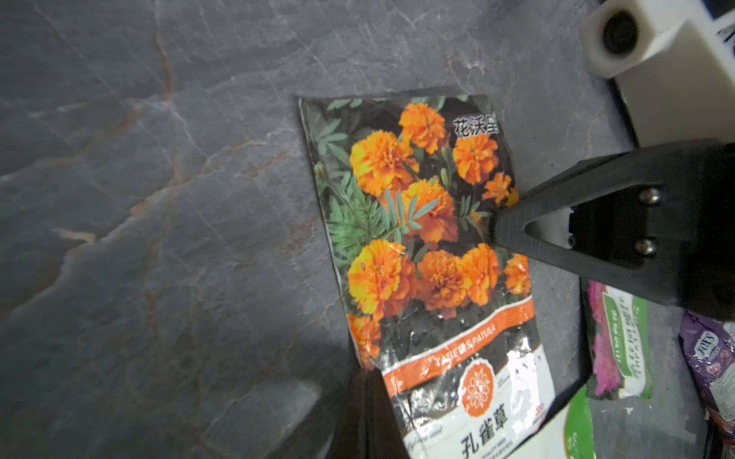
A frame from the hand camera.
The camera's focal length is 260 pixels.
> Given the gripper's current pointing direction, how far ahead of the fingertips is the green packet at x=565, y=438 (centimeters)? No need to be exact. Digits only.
3
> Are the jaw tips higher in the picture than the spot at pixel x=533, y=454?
yes
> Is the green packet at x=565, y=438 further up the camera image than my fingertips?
no
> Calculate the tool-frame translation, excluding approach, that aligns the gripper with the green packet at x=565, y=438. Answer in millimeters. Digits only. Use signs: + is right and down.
[129, 98]
